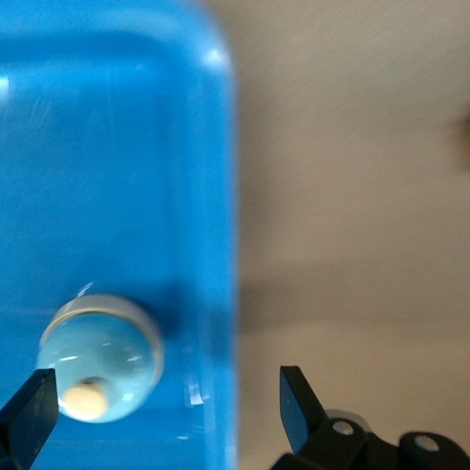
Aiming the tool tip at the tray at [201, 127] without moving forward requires 0.5in to the right and 4.0in up.
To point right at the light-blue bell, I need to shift 1.2in to the left and 0.2in up.
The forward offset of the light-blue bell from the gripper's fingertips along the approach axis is 0.3in.
